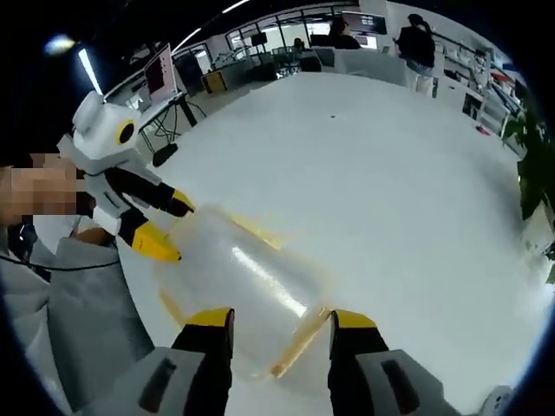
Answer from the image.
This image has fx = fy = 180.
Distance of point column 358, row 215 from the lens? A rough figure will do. The depth is 0.23 m.
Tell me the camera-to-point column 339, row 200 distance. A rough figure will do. About 0.25 m.
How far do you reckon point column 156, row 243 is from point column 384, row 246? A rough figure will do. Somewhere around 0.25 m.
